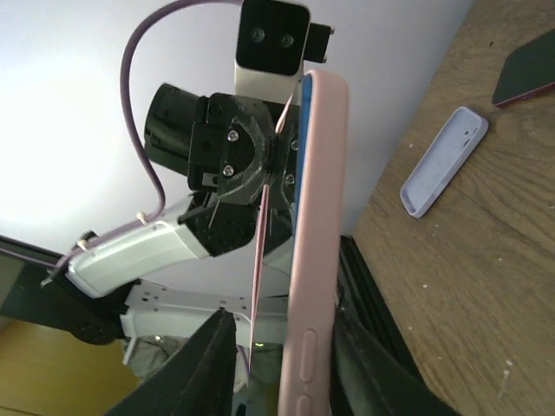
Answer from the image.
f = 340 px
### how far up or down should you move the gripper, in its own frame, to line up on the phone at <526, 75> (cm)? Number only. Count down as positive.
-4.8

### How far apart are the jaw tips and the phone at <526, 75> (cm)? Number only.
41.3

